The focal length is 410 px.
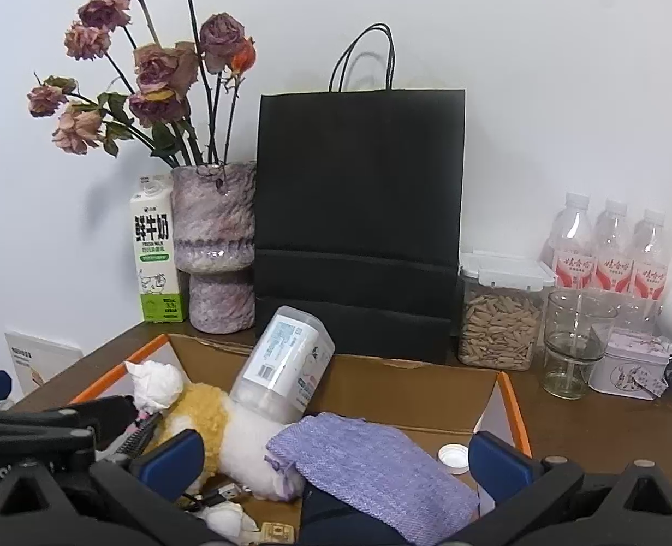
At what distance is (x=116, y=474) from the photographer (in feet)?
0.23

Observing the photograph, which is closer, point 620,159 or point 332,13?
point 620,159

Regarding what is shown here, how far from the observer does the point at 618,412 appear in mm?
361

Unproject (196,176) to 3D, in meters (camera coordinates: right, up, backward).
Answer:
(-0.179, 0.130, -0.499)

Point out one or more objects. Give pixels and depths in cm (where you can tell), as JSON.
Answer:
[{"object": "glass", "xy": [574, 342]}, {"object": "tin", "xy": [630, 363], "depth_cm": 38.6}, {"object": "white cap", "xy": [452, 457], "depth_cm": 29.7}, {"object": "milk carton", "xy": [155, 260], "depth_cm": 58.6}, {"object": "seed jar", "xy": [500, 319], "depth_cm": 45.1}, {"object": "purple knitted cloth", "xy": [370, 461], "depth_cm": 24.5}]

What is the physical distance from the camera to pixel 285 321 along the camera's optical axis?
0.30 m

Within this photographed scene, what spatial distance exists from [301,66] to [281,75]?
0.03 metres

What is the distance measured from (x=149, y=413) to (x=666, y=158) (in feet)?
2.25

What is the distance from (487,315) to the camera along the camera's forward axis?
0.46 m

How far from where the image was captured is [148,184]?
57.7 centimetres

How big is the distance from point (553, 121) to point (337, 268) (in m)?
0.36

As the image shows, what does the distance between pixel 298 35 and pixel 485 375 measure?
52.9cm

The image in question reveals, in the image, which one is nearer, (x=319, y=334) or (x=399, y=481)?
(x=399, y=481)

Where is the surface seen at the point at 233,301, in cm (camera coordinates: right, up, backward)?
(-14.5, -3.8, -56.3)

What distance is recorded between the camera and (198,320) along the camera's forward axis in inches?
22.56

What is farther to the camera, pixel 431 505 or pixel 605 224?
pixel 605 224

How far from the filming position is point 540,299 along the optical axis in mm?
436

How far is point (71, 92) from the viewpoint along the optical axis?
48.3 cm
